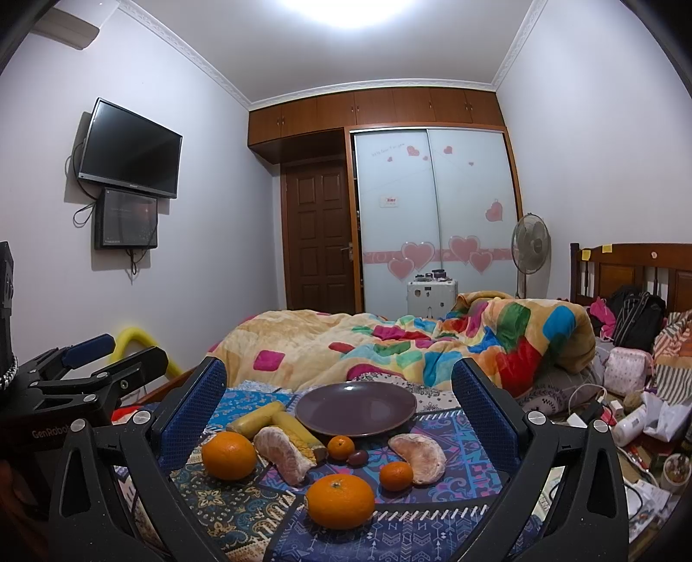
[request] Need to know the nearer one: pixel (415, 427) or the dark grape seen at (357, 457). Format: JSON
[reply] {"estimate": "dark grape seen at (357, 457)"}
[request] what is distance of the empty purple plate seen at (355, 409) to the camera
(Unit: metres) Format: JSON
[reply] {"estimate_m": 0.410}
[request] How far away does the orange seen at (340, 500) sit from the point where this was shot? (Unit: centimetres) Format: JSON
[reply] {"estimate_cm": 17.1}
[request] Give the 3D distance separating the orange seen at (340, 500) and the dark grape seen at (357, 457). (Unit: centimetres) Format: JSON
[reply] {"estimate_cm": 10.7}
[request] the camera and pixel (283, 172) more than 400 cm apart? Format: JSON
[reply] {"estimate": false}
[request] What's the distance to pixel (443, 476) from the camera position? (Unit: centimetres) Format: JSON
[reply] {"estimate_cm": 22.9}
